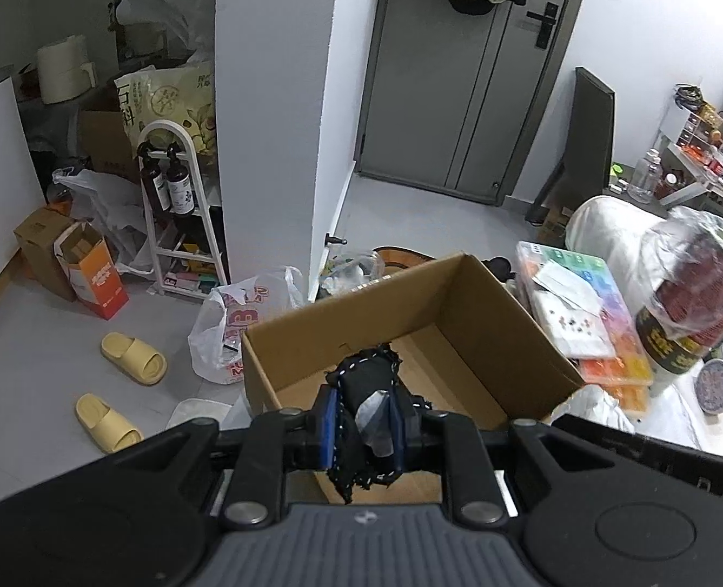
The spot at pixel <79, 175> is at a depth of 100.7 cm.
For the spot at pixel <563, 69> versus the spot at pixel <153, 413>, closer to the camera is the spot at pixel <153, 413>.
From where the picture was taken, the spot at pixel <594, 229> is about 118.1 cm away.
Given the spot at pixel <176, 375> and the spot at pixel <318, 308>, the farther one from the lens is the spot at pixel <176, 375>.
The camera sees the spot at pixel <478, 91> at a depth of 153.5 cm.
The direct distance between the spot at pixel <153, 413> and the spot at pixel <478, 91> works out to 171.4 cm.
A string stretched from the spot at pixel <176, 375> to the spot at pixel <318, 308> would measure 96.4 cm.
